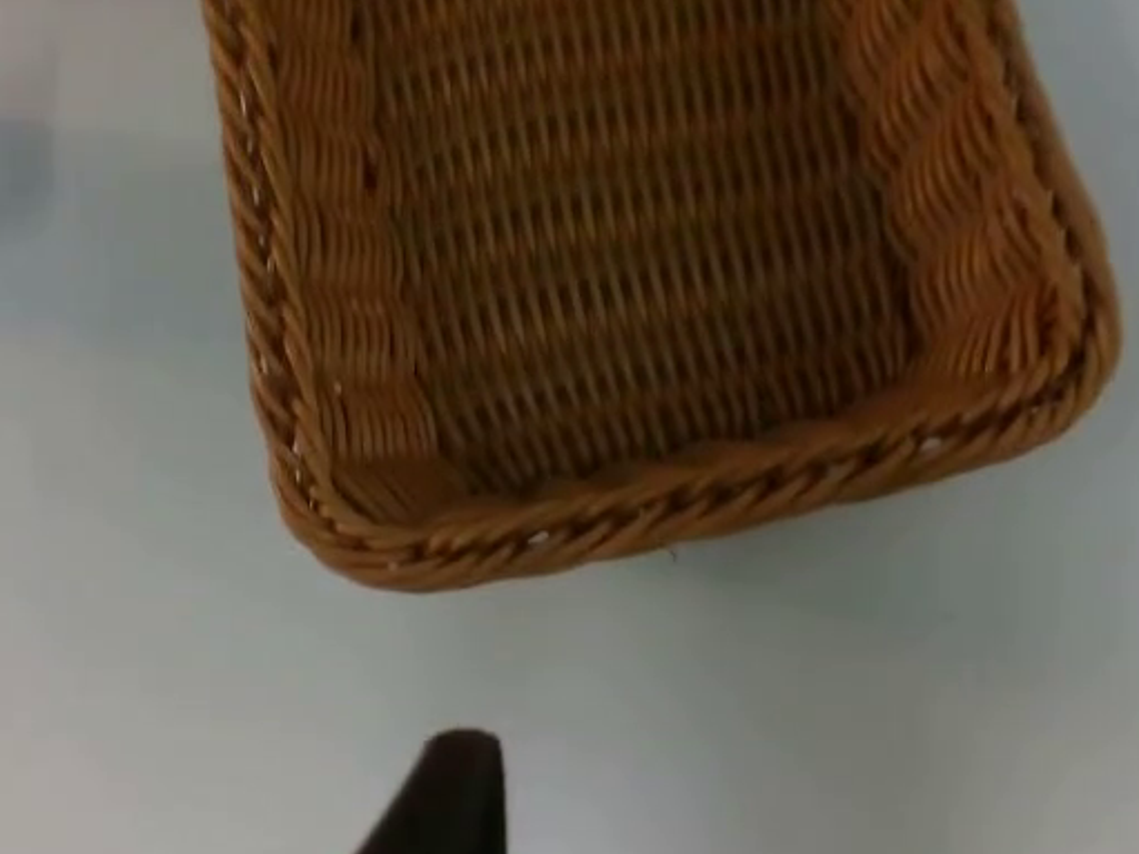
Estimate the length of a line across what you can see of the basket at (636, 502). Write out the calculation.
Physical size ≈ 19.0 cm
Opposite edges: (236, 248), (1057, 129)
Apparent size = √((1057 - 236)² + (248 - 129)²) = 830 px
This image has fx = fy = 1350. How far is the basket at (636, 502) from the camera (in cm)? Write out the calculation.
Depth = focal length · physical size / apparent size = 1350 · 19.0 / 830 = 30.9 cm
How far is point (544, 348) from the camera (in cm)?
35.8
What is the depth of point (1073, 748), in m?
0.340
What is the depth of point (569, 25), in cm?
38.0
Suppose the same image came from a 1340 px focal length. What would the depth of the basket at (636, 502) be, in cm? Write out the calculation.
Depth = focal length · physical size / apparent size = 1340 · 19.0 / 830 = 30.7 cm
